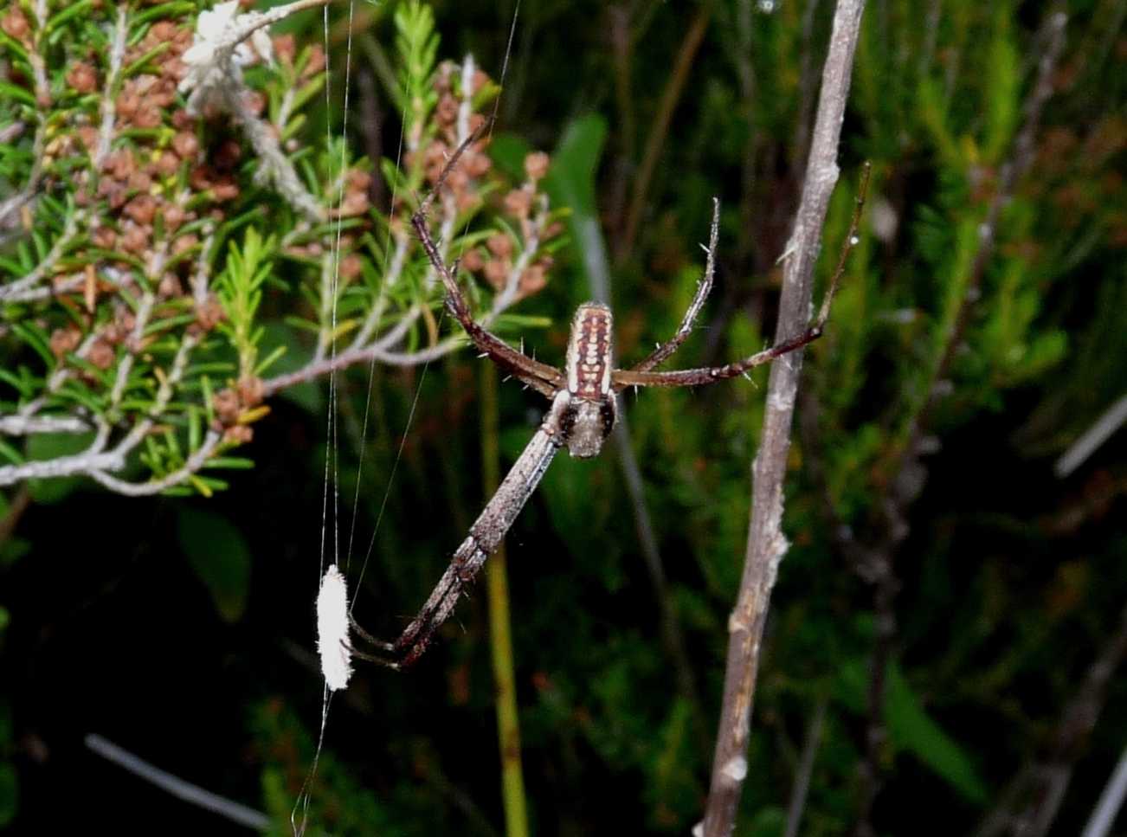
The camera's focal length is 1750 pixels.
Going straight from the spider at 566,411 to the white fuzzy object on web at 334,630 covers 2.8 cm.
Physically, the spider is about 5.5 cm in length.
